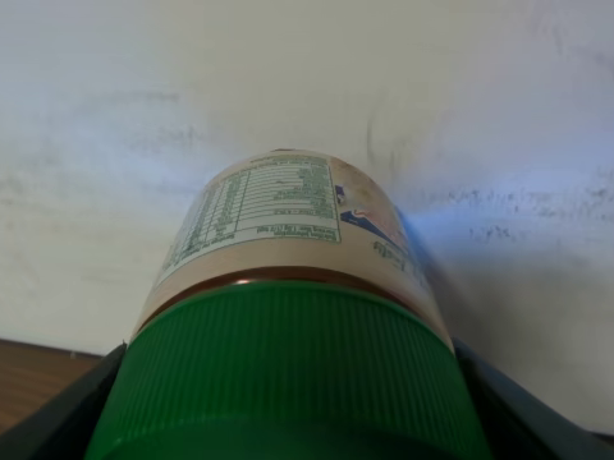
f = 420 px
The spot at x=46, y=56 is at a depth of 14 centimetres.
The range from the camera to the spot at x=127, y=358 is 7 centimetres.
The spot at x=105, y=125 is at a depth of 15 centimetres.
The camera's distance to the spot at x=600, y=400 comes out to 20 centimetres.
